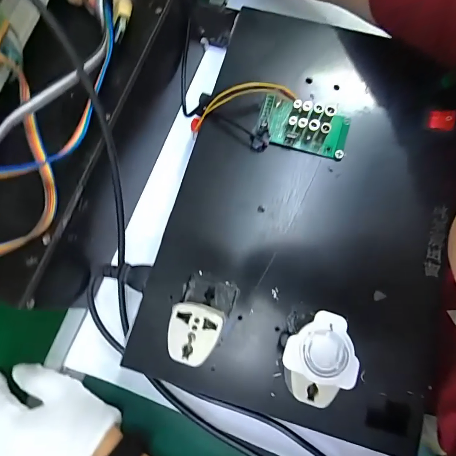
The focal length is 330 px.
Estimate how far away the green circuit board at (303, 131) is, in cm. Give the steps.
Endpoints: (259, 114), (347, 137)
True size ≈ 7.7 cm
Apparent size = √((347 − 259)² + (137 − 114)²) = 91 px
Depth = focal length × true size / apparent size = 330 × 7.7 / 91 = 27.9 cm
